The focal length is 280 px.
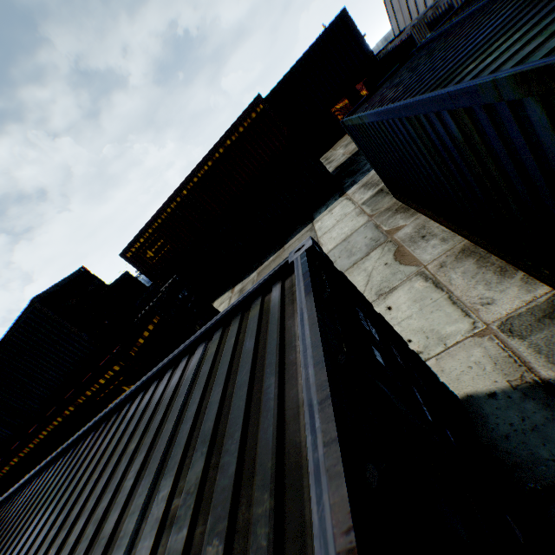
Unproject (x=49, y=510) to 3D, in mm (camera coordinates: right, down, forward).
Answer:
(-2426, 2481, 2957)

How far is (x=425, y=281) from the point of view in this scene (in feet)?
18.2

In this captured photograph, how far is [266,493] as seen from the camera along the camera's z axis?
3.74ft

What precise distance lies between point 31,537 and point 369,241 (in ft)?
27.8

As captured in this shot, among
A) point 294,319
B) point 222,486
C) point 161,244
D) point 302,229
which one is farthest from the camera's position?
point 161,244

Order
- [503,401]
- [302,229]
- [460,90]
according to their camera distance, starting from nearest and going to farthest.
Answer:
[460,90], [503,401], [302,229]

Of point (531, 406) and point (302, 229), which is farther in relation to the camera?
point (302, 229)

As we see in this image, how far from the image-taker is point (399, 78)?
256 inches

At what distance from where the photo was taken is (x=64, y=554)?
2031 millimetres

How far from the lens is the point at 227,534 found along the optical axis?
114 centimetres

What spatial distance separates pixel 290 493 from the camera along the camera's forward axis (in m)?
1.08

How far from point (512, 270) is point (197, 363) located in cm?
485

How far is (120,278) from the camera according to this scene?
95.4 ft

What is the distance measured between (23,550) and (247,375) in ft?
10.1

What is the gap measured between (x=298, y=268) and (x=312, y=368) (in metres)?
1.13

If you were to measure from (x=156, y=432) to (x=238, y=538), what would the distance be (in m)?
1.59

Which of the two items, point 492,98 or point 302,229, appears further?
point 302,229

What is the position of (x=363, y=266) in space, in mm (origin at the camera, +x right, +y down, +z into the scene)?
(2364, -297, 7602)

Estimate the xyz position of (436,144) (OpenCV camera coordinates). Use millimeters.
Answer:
(2177, -1821, 3797)

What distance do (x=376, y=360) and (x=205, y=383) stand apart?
55.4 inches

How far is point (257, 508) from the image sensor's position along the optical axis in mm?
1120

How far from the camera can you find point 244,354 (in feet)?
7.18

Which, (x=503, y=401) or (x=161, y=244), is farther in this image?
(x=161, y=244)
